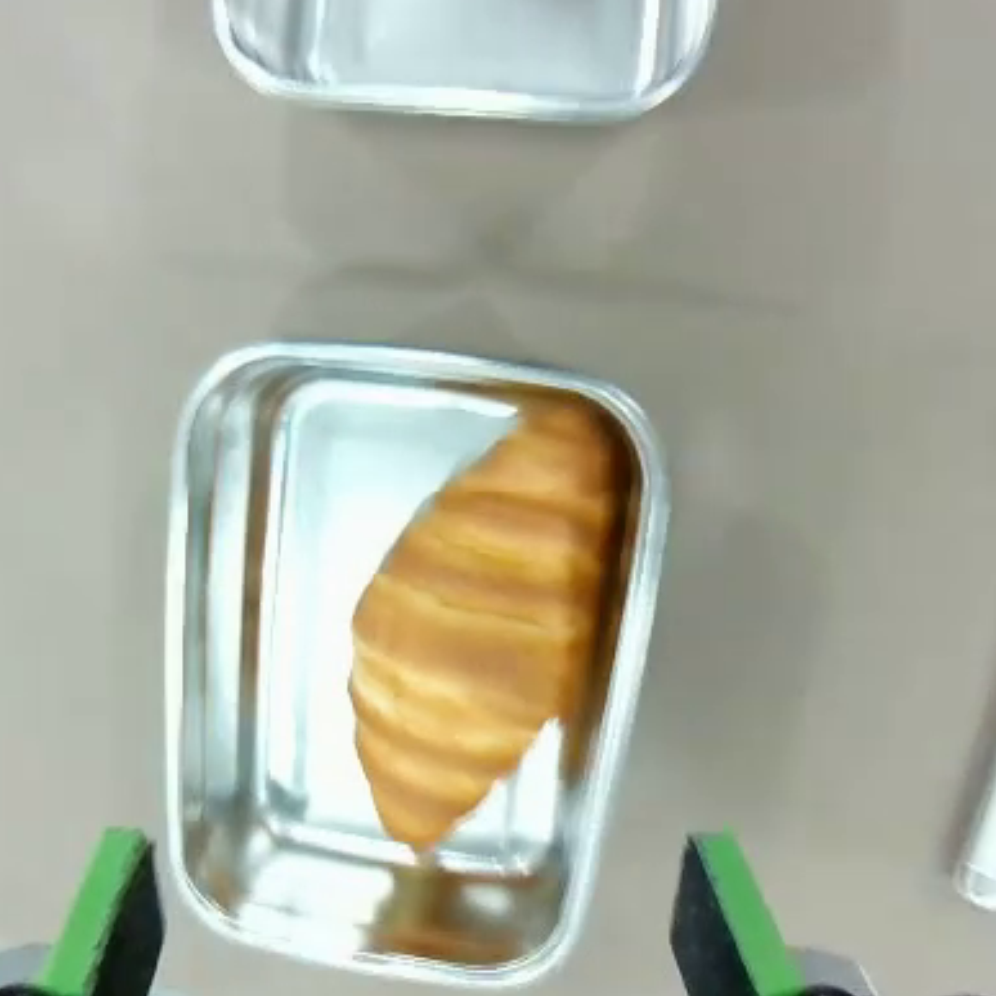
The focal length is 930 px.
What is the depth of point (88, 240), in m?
0.283
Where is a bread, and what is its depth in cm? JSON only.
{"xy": [477, 616], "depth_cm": 25.1}
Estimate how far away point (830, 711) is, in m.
0.291
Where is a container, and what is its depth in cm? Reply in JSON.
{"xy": [467, 16], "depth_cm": 24.5}
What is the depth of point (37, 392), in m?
0.301
